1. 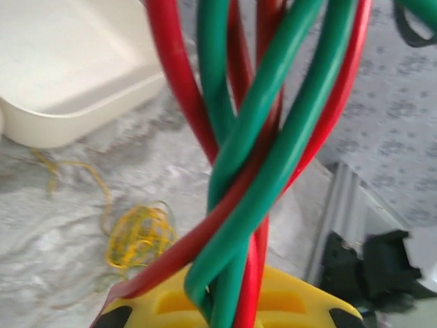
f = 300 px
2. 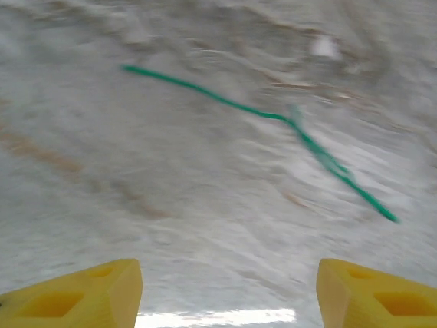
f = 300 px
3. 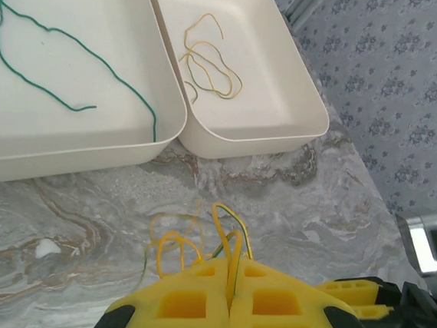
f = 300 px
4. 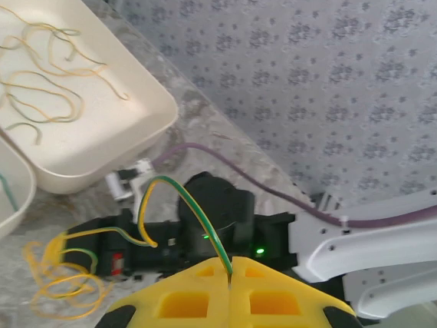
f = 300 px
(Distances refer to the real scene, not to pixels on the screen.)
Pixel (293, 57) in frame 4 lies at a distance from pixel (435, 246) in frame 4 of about 478 mm.
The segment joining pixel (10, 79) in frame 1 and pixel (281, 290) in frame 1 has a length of 399 mm.
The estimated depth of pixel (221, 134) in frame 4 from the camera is 669 mm.
